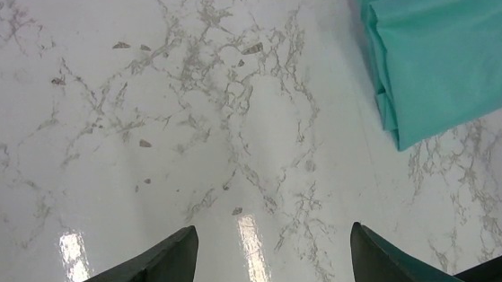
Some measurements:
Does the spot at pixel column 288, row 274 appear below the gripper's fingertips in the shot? yes
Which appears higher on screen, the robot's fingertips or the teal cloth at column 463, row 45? the teal cloth at column 463, row 45
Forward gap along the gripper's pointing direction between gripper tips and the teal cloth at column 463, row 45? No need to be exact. 0.25 m
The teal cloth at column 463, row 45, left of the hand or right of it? right
